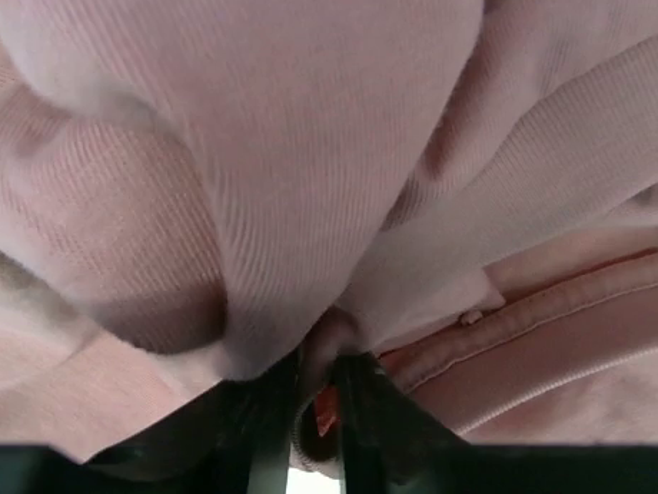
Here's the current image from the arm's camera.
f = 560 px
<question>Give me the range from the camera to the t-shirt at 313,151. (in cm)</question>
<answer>7.9cm</answer>
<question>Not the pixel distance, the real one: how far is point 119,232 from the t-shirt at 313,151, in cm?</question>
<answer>3.0cm</answer>
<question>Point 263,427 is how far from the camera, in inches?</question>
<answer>3.8in</answer>
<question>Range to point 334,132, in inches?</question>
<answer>3.1in</answer>
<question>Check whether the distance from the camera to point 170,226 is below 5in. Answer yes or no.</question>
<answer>yes</answer>
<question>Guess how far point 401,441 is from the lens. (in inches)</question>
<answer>3.1in</answer>
